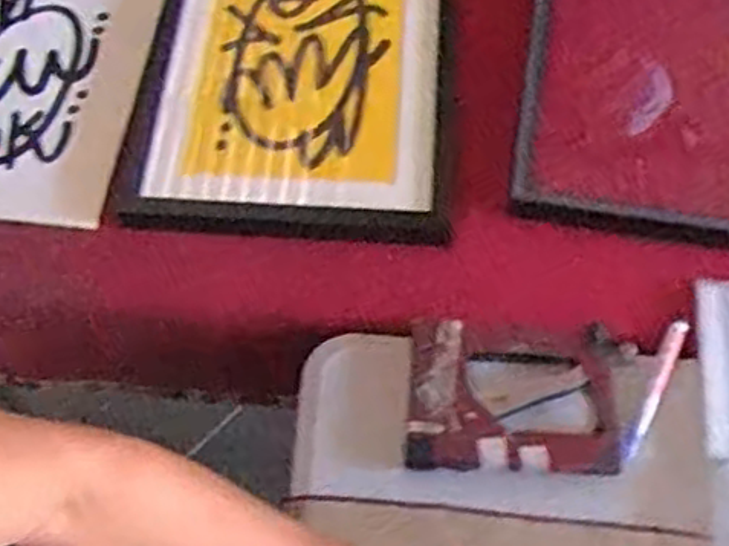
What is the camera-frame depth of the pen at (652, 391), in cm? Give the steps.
Edge pixels: (682, 319), (626, 463)
True span parallel to the image plane ≈ 12.5 cm
Span in the image = √((682 − 626)² + (463 − 319)²) = 155 px
Focal length ≈ 930 px
Depth = focal length × true span / span in the image = 930 × 12.5 / 155 = 75.0 cm
